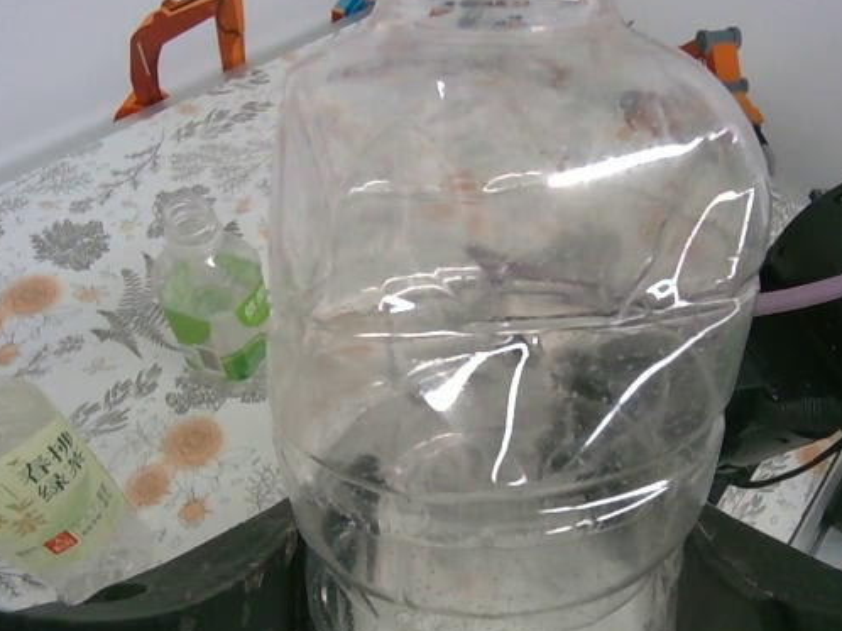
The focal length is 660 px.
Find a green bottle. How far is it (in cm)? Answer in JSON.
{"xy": [217, 301], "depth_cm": 41.6}
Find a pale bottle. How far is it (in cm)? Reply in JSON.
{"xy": [29, 504], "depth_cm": 30.3}
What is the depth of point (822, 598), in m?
0.073
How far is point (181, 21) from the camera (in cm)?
66.6
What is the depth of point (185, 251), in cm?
39.2
